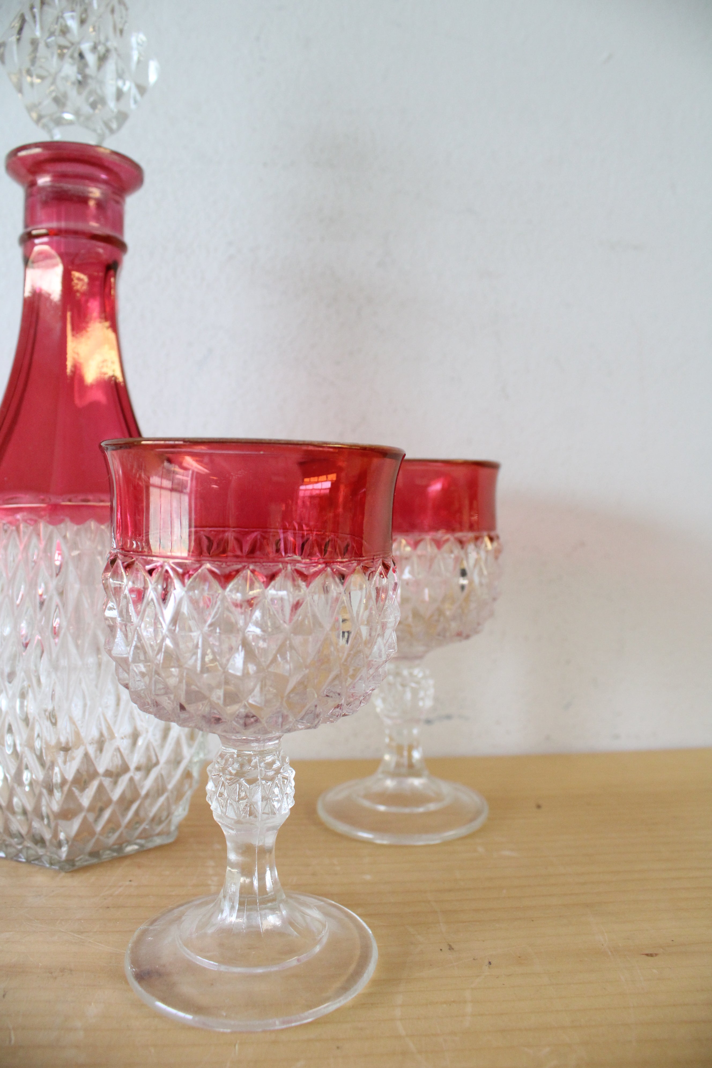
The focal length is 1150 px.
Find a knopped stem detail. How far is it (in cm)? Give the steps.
Location: (250, 868)
Opposite edges: (250, 742), (252, 969)
Size in the image = √((252 - 250)² + (969 - 742)²) = 227 px
True size ≈ 6.3 cm
Depth = focal length × true size / size in the image = 1150 × 6.3 / 227 = 31.9 cm
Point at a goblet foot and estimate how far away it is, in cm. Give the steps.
Location: (251, 964)
Opposite edges: (127, 971), (377, 956)
Size in the image = √((377 - 127)² + (971 - 956)²) = 250 px
True size ≈ 6.7 cm
Depth = focal length × true size / size in the image = 1150 × 6.7 / 250 = 30.8 cm
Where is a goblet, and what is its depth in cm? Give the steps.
Location: (249, 675)
Opposite edges: (249, 444), (249, 1030)
Size in the image = 1030 - 444 = 586 px
True size ≈ 15.0 cm
Depth = focal length × true size / size in the image = 1150 × 15.0 / 586 = 29.4 cm
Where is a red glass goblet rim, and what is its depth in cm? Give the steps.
Location: (250, 498)
Opposite edges: (111, 493), (391, 502)
Size in the image = √((391 - 111)² + (502 - 493)²) = 280 px
True size ≈ 7.0 cm
Depth = focal length × true size / size in the image = 1150 × 7.0 / 280 = 28.8 cm
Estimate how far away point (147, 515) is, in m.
0.29
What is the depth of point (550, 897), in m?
0.35
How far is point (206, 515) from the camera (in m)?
0.29
